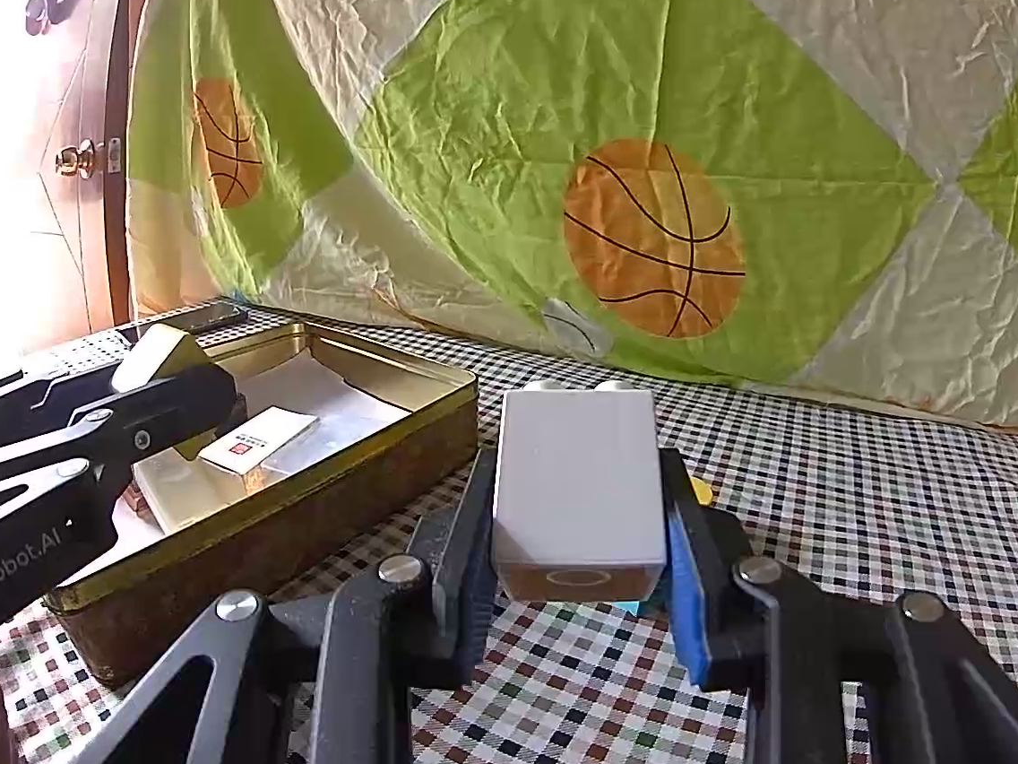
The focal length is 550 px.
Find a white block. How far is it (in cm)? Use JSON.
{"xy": [580, 484], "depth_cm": 9.9}
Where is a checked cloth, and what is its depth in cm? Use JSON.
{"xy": [970, 555], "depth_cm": 24.4}
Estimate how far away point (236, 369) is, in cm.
36.9
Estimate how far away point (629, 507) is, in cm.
9.6
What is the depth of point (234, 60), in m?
0.51
